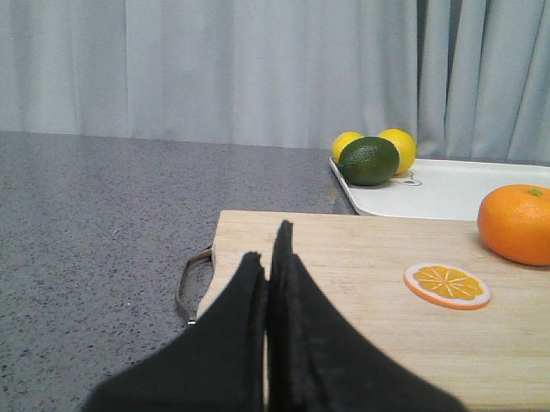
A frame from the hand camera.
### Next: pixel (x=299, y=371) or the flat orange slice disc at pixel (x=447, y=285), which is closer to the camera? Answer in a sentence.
For pixel (x=299, y=371) versus the flat orange slice disc at pixel (x=447, y=285), closer to the camera is pixel (x=299, y=371).

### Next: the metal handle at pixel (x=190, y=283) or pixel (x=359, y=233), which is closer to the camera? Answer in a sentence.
For the metal handle at pixel (x=190, y=283) versus pixel (x=359, y=233), closer to the camera is the metal handle at pixel (x=190, y=283).

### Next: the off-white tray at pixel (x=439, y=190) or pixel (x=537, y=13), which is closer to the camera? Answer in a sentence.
For the off-white tray at pixel (x=439, y=190) versus pixel (x=537, y=13), closer to the camera is the off-white tray at pixel (x=439, y=190).

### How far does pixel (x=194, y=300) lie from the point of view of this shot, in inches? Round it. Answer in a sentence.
The estimated depth of pixel (x=194, y=300) from the camera is 12 in.

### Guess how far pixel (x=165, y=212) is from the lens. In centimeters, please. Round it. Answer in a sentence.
The depth of pixel (x=165, y=212) is 45 cm.

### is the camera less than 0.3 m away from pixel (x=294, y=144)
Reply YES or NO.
NO

